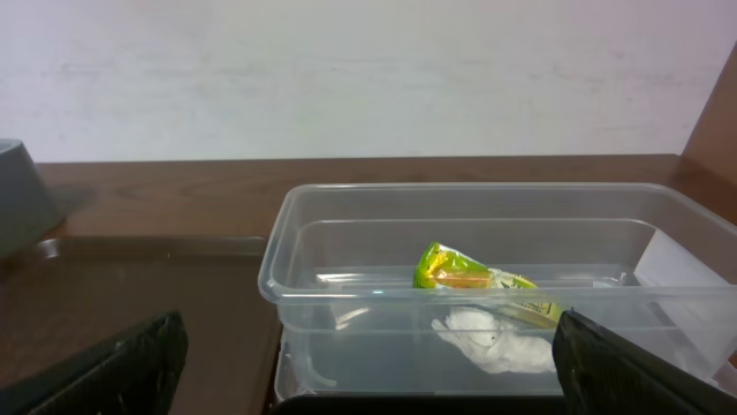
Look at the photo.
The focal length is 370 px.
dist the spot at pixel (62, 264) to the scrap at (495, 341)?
41.7 centimetres or so.

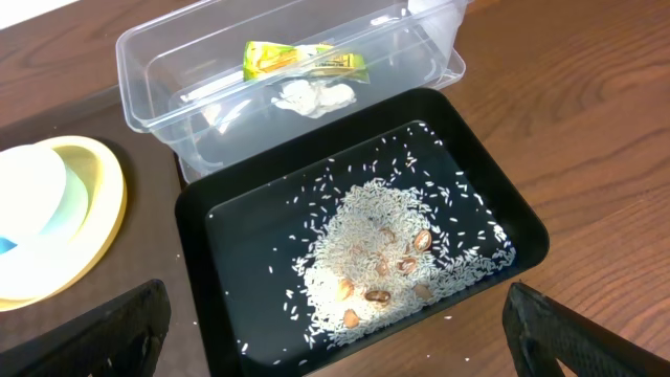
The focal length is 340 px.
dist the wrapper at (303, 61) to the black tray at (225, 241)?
17.7 centimetres or so.

